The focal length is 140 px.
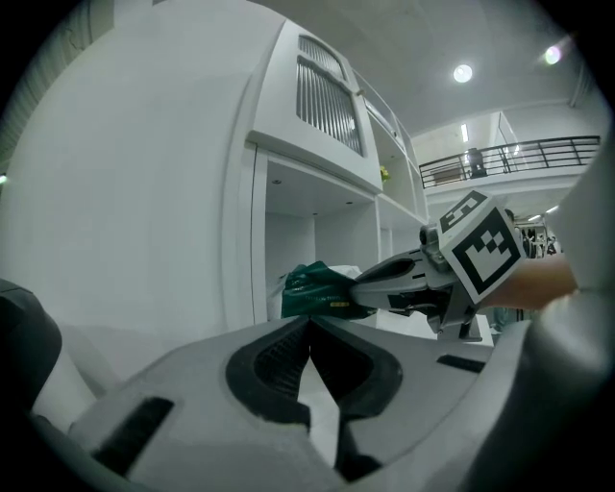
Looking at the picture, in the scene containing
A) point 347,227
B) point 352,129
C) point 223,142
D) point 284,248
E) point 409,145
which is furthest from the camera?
point 409,145

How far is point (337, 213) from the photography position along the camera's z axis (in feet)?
1.321

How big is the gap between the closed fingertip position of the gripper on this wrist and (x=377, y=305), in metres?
0.084

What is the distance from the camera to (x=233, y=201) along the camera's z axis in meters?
0.137

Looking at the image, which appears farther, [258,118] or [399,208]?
[399,208]

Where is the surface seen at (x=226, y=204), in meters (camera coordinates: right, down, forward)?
(-0.085, -0.042, 0.136)

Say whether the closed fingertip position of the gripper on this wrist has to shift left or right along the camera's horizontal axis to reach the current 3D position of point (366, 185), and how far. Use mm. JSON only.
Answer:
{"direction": "right", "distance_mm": 112}

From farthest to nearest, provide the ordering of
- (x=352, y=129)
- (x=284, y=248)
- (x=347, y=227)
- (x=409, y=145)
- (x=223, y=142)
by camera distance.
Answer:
(x=409, y=145) → (x=284, y=248) → (x=347, y=227) → (x=352, y=129) → (x=223, y=142)

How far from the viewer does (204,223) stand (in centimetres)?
12.6

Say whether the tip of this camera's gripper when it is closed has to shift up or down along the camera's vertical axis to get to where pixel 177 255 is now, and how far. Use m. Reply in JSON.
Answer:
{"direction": "up", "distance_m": 0.044}

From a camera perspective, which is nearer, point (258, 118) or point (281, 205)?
point (258, 118)

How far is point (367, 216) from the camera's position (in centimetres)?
32.7

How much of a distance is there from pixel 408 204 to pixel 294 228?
536 mm

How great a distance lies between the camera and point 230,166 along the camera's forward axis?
0.137 meters

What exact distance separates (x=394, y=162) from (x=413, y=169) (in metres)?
0.176

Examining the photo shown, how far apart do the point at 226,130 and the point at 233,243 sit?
0.138 meters

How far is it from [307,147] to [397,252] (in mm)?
961

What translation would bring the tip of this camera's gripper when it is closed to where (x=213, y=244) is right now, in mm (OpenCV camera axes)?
(-103, -54, 22)

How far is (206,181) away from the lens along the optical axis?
4.95 inches

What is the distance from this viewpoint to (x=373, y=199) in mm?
306

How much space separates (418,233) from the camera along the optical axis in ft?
2.558

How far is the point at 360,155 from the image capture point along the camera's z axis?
26.6 cm

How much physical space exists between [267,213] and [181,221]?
29.2cm

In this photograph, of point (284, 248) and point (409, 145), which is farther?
point (409, 145)

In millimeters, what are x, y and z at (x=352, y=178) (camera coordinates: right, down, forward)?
(80, -122, 245)

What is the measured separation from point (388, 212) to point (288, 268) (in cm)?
38.7

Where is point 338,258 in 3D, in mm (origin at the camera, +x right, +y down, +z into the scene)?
(85, 36, 400)
